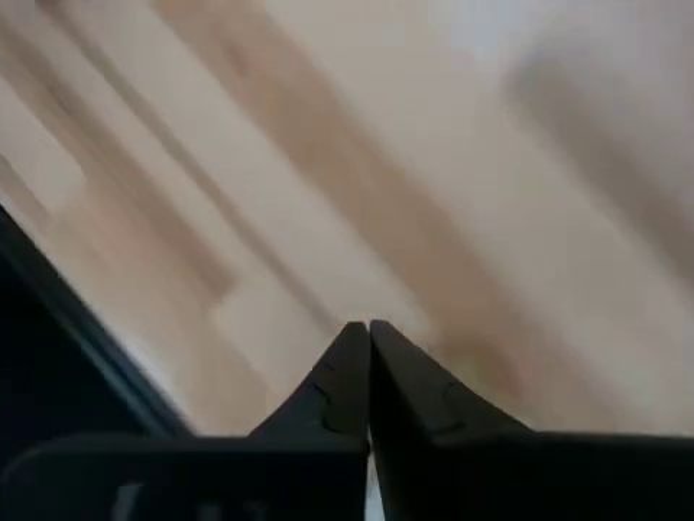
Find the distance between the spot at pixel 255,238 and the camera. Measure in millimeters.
231
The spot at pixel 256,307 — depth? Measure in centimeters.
23.4
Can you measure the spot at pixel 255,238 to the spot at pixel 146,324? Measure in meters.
0.081
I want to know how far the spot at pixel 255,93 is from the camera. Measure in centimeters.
22.4
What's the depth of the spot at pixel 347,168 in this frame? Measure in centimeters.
21.8
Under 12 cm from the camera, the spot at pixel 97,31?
No
